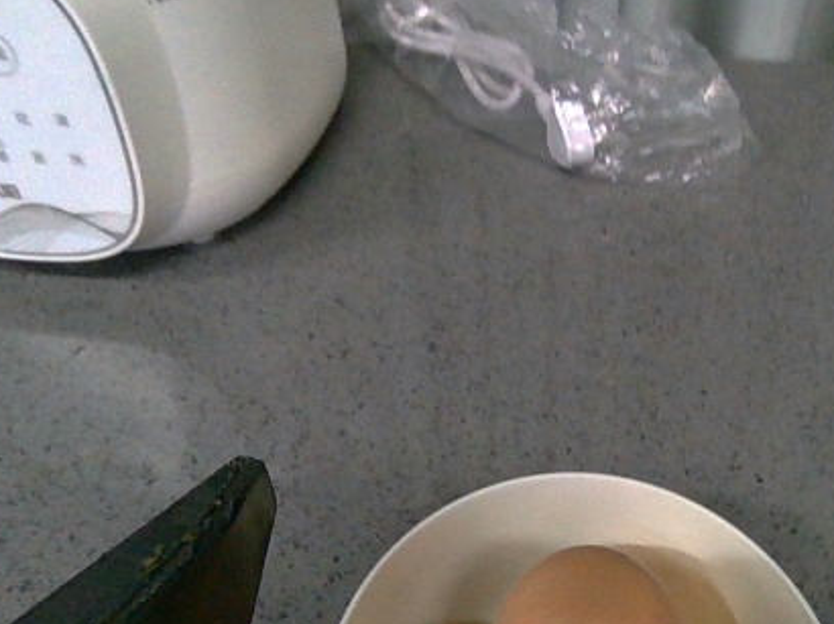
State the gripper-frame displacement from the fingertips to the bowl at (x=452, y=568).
Travel 0.027 m left, 0.100 m down and 0.076 m forward.
